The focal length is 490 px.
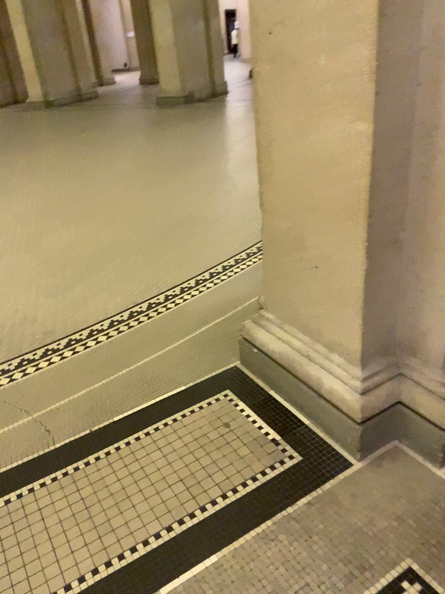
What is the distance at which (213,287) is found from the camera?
2957 mm

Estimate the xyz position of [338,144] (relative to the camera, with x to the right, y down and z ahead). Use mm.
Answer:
(339, -424, 1422)

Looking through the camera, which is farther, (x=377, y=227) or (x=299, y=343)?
(x=299, y=343)

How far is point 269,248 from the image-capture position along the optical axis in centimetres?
190

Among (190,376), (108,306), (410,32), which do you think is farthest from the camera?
(108,306)

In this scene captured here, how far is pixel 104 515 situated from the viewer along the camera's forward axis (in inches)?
62.0

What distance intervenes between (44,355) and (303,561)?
1.60 meters

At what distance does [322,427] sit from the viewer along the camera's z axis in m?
1.82

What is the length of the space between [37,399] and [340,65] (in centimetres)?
176

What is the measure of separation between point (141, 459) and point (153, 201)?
3.24 metres

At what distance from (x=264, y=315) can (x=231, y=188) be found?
293 centimetres

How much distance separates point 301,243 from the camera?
1.73 m

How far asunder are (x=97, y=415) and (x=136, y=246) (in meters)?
1.88

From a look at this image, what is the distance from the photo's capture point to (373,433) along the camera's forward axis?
168 cm

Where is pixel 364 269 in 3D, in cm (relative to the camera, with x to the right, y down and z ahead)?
(44, -7, 151)

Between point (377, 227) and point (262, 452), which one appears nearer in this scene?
point (377, 227)

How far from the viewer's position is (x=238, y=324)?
252 centimetres

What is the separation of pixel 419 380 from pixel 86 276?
230 centimetres

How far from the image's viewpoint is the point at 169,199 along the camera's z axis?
4.68 meters

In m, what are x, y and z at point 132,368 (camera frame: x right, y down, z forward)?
(-0.41, 0.36, 2.28)

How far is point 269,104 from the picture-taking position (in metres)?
1.62

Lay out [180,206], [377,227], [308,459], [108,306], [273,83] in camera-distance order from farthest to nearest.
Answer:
[180,206] → [108,306] → [308,459] → [273,83] → [377,227]

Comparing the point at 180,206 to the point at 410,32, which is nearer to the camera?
the point at 410,32
